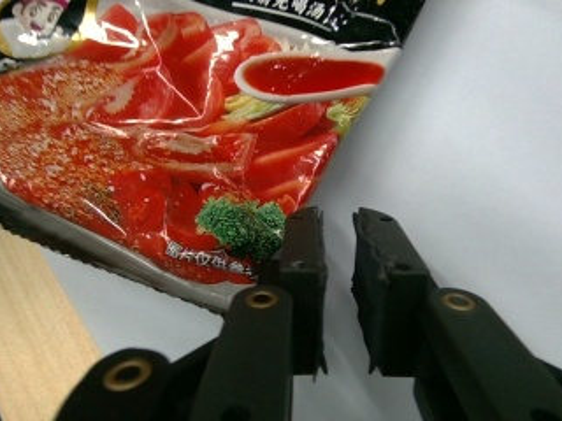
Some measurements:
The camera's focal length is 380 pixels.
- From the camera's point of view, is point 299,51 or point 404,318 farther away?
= point 299,51
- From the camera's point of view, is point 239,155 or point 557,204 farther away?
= point 557,204
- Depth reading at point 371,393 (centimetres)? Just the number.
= 10.5
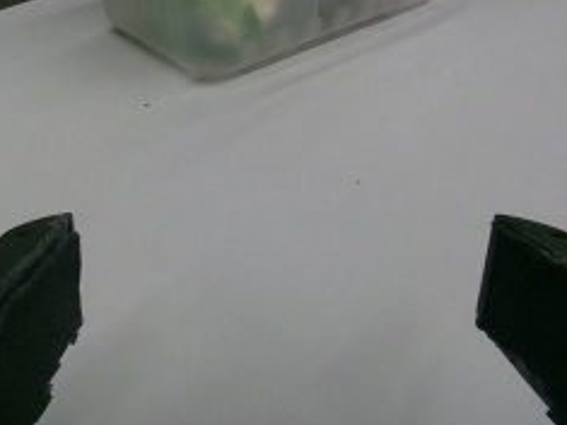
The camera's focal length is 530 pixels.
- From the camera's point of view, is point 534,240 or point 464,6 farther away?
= point 464,6
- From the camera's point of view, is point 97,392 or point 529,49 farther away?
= point 529,49
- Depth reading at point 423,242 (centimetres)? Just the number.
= 20.8
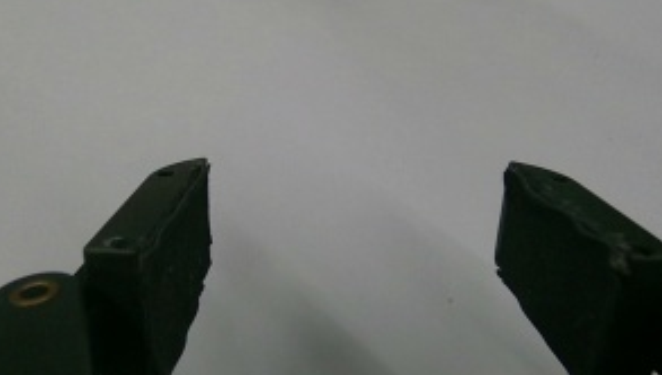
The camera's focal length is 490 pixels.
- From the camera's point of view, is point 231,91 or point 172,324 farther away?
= point 231,91
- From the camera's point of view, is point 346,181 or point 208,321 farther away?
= point 346,181
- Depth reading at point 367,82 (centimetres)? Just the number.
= 20.8
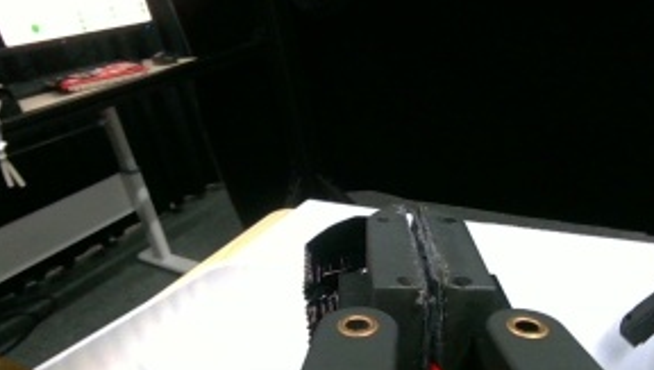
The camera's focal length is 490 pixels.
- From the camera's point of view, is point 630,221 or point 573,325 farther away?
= point 630,221
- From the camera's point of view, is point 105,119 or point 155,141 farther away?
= point 155,141
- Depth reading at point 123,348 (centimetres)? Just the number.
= 32.2
